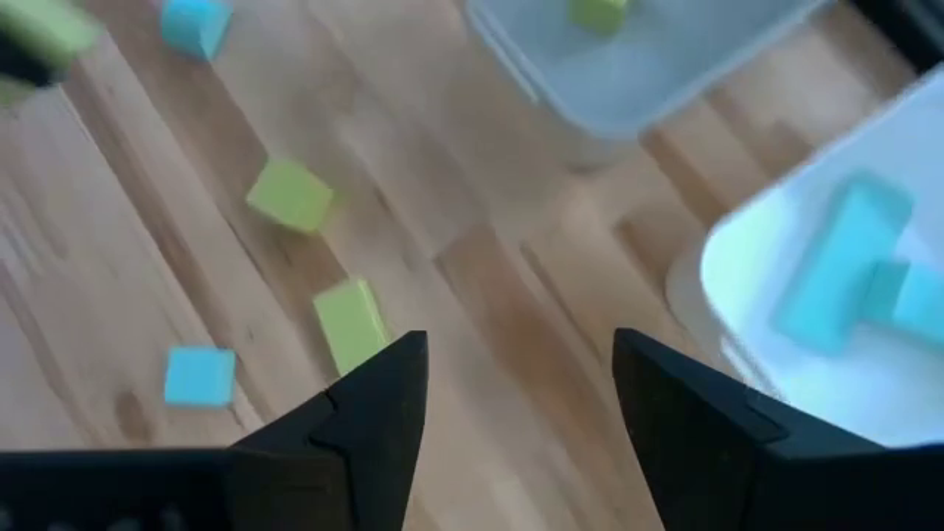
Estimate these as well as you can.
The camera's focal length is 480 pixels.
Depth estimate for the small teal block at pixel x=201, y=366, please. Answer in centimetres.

~26.4 centimetres

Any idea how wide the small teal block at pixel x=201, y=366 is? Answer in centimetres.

~3.6 centimetres

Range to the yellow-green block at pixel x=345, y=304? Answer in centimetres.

~26.1 centimetres

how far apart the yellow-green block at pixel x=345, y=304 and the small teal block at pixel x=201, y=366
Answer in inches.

~3.5 inches

